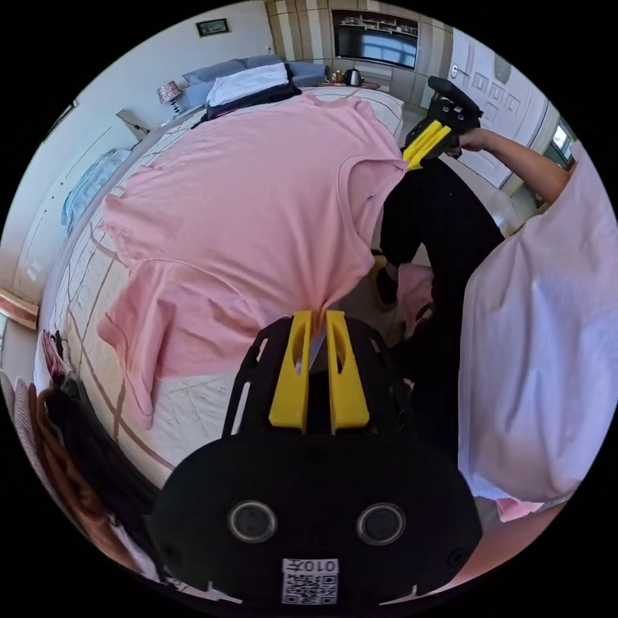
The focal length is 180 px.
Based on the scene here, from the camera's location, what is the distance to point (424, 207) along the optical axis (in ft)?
1.144

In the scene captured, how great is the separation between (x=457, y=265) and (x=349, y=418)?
397 mm

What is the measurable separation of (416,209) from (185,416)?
612 mm

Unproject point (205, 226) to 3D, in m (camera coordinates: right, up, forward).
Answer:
(-0.137, 0.115, 0.192)

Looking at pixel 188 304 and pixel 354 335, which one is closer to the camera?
pixel 354 335

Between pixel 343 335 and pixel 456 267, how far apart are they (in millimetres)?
361

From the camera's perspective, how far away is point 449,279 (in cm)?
31.2

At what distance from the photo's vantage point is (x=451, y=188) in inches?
10.99

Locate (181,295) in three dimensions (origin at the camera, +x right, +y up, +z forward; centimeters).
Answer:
(-15.1, 2.4, 17.7)

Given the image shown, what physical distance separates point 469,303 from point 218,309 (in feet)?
1.183

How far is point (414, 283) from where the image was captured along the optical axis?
48.3 cm

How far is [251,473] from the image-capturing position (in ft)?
0.131

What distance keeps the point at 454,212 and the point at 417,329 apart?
289 millimetres

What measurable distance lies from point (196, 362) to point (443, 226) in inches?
20.28

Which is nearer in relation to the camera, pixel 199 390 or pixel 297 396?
pixel 297 396

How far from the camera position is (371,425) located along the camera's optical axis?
0.196 ft

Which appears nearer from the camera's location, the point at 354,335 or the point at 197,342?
the point at 354,335

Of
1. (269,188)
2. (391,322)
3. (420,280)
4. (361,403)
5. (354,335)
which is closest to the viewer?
(361,403)

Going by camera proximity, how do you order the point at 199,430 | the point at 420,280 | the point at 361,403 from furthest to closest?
the point at 420,280, the point at 199,430, the point at 361,403

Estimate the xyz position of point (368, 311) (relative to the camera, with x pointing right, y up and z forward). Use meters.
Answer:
(0.283, 0.023, 0.872)

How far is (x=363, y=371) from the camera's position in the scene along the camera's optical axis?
79mm

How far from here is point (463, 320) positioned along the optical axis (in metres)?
0.233

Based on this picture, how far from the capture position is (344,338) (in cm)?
9.8
